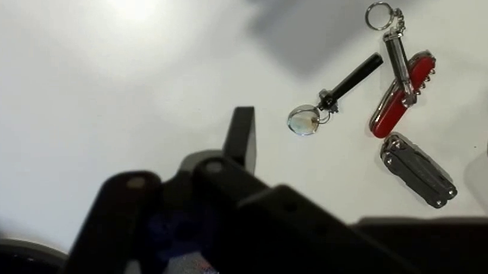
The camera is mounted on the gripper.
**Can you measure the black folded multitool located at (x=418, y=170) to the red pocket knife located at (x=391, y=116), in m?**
0.063 meters.

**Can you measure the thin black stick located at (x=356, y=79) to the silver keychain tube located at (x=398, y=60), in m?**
0.042 meters.

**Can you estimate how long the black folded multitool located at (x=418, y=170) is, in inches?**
3.7 inches.

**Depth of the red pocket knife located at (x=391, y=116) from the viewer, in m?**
0.419 meters.

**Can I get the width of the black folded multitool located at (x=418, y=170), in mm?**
35 millimeters.

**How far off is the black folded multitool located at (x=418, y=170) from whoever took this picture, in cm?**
43.0 centimeters.

